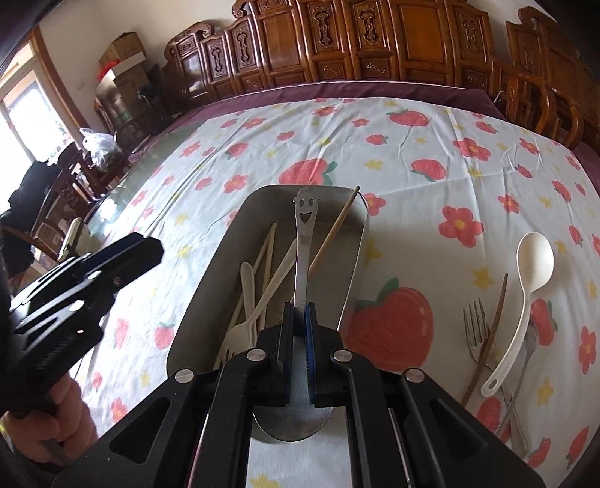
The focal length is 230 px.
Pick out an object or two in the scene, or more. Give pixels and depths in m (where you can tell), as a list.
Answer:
- steel fork [474,330]: 0.148 m
- brown chopstick [333,233]: 0.189 m
- white spoon [532,262]
- steel spoon [305,229]: 0.153 m
- metal tray [356,240]

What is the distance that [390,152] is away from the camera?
296 mm

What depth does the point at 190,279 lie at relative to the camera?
26.0cm

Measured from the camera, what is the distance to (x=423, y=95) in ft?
2.032

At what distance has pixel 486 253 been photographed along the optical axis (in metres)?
0.179

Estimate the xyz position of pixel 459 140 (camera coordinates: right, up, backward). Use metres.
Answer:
(0.267, 0.187, -0.281)

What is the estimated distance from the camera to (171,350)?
15.2cm

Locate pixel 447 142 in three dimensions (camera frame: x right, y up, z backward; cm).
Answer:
(23.9, 17.8, -28.4)

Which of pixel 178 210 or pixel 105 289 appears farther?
pixel 178 210

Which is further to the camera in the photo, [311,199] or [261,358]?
[311,199]

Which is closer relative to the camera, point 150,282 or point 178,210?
point 150,282

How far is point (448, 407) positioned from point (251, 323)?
0.168m

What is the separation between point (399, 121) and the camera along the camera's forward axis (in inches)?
13.45

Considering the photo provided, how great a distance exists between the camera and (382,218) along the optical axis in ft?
0.777

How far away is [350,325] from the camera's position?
0.185 meters

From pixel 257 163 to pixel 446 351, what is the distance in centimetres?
36.5

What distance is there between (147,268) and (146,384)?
0.597 ft

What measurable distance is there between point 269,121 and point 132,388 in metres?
0.545
